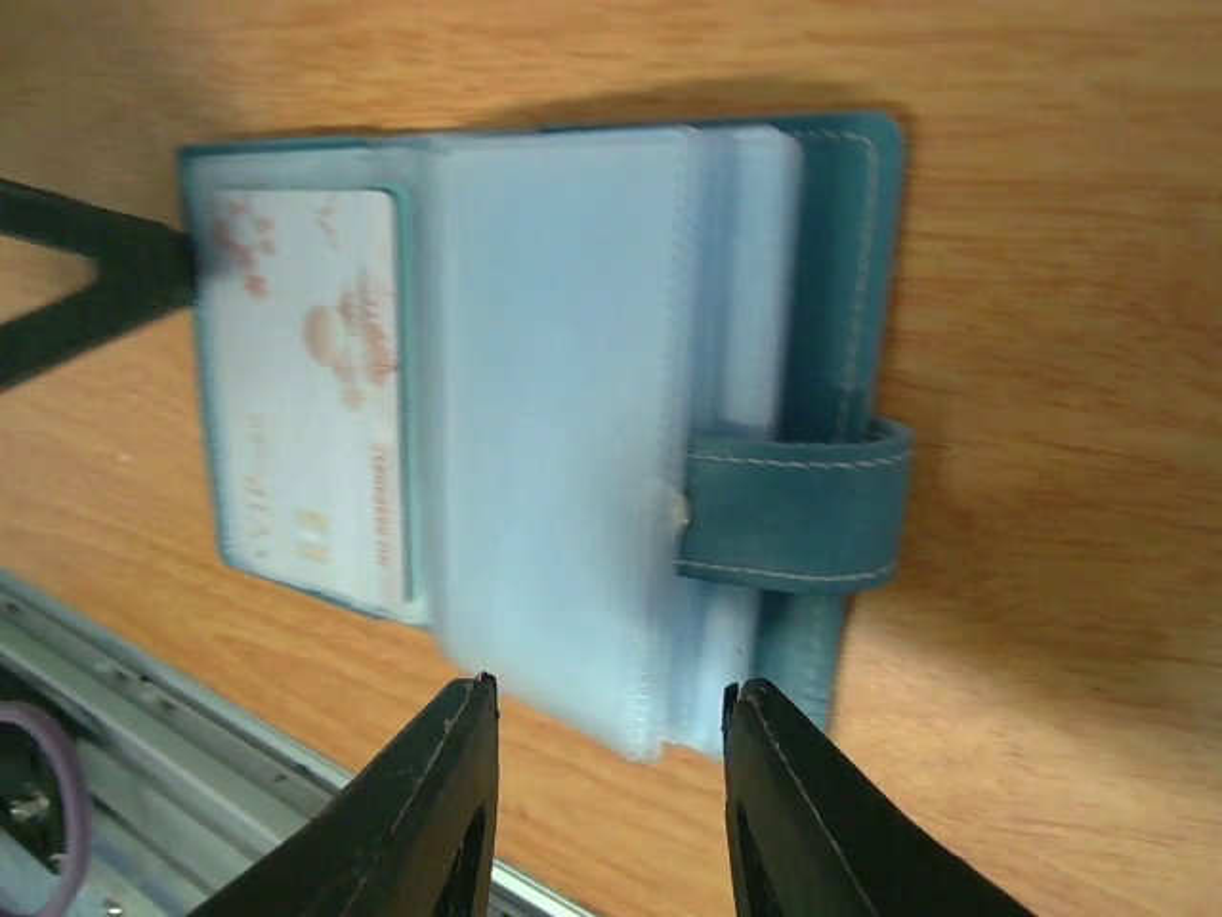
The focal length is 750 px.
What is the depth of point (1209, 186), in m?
0.087
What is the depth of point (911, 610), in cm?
11.4
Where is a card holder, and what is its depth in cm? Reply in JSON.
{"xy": [652, 478], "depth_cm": 10.6}
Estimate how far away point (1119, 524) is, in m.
0.098
